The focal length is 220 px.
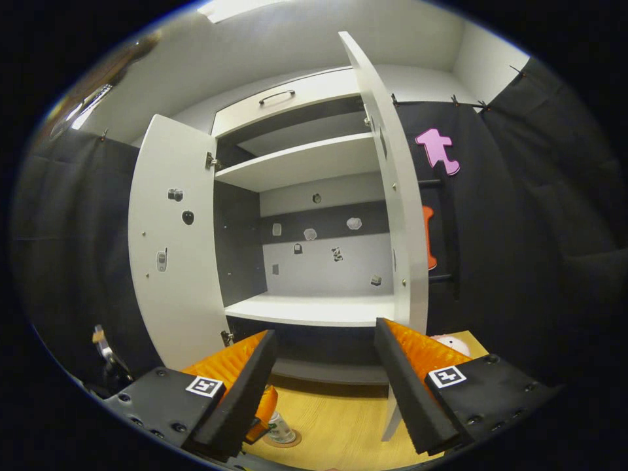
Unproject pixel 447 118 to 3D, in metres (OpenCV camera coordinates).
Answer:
(0.720, -0.733, 0.793)

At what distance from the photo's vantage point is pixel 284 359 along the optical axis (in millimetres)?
537

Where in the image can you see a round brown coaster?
(294,443)

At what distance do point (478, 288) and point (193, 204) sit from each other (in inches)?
45.77

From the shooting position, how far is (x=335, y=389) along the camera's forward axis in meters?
0.499

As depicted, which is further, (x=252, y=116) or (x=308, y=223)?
(x=308, y=223)

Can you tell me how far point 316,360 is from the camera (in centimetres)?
52.7

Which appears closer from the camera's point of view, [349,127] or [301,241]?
[349,127]

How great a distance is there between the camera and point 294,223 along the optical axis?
77.9cm

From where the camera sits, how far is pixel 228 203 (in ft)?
2.101

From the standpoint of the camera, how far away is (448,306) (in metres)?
0.780

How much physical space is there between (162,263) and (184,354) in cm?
25.8

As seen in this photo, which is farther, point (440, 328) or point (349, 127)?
point (440, 328)

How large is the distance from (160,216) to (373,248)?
24.84 inches

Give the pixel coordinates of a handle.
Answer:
(277, 97)

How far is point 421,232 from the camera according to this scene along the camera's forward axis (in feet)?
0.507

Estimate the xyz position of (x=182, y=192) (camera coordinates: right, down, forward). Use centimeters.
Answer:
(-33.8, -12.6, 45.1)

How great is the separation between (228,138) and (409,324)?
0.734 metres

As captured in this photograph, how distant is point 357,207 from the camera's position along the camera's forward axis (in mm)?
697
